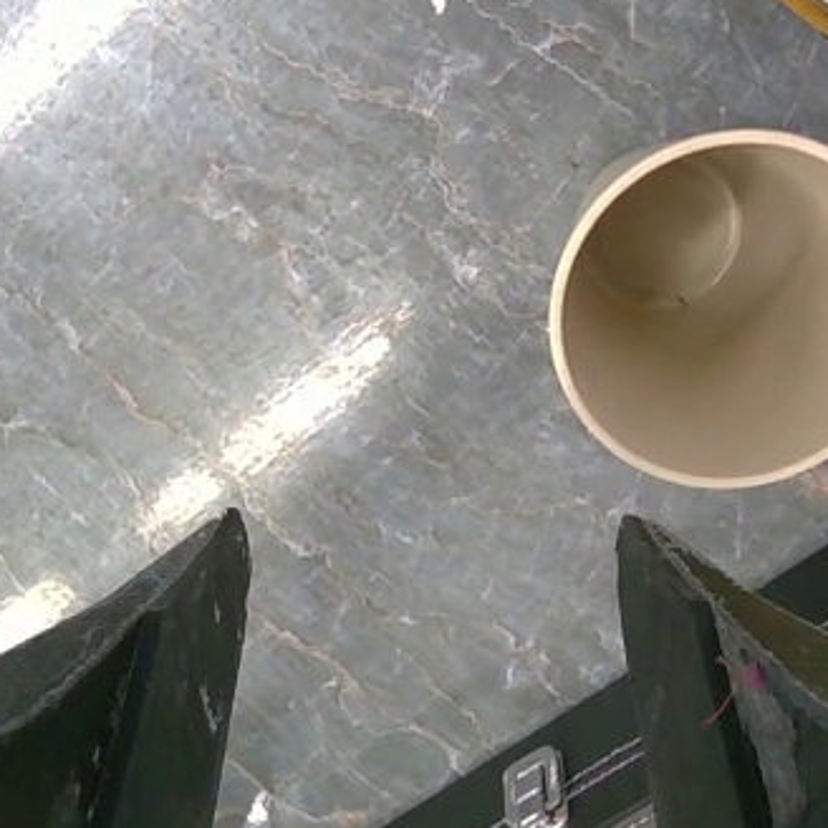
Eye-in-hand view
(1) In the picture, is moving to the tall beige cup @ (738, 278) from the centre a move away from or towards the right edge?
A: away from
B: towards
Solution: B
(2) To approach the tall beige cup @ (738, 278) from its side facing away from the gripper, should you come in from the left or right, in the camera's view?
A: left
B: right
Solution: B
